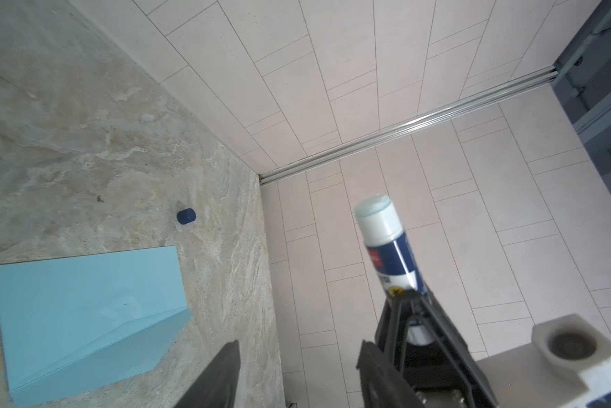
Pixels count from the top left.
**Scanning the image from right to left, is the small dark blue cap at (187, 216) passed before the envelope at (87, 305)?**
yes

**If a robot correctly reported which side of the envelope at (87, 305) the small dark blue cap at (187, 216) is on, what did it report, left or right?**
right

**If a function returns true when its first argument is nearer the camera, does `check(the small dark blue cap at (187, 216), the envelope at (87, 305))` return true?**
no

